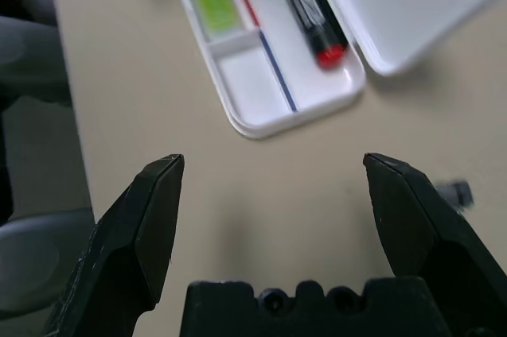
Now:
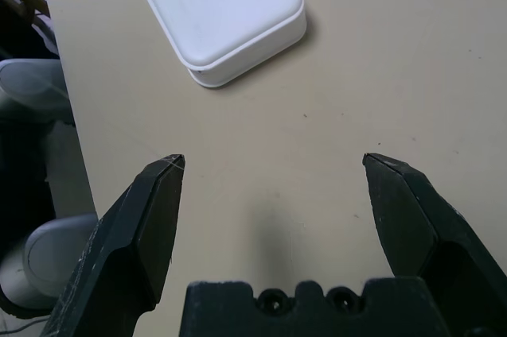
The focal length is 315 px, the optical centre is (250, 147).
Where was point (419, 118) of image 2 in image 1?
hidden
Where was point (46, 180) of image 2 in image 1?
[6, 164]
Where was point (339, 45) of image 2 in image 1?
[390, 122]
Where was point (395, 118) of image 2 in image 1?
hidden
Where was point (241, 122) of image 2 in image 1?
[282, 188]
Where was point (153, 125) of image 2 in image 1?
hidden
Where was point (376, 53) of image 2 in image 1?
[424, 140]
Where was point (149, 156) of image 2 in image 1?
hidden
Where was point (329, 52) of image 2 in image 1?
[379, 128]
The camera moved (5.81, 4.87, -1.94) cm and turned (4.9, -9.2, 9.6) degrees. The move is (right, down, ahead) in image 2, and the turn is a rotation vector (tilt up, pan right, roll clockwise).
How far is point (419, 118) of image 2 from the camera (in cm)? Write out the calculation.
Same point in image 1: hidden, so can't triangulate
Depth ≈ 17.5 cm
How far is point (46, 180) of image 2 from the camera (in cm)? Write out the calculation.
Same point in image 1: (6, 164)
Lens distortion: small
With the camera's turn undone = (6, 164) rotated by (-4.9, 9.2, -9.6) degrees = (84, 221)
Parallax in y = 221 - 180 = 41 px
Pixels from centre = 221 - 147 = 74 px
Depth = (focal length · move down - pixels from centre · move ahead) / parallax = (315 · 4.87 - 74 · (-1.94)) / 41 = (1534.05 - (-143.56)) / 41 = 1677.61 / 41 = 40.9 cm
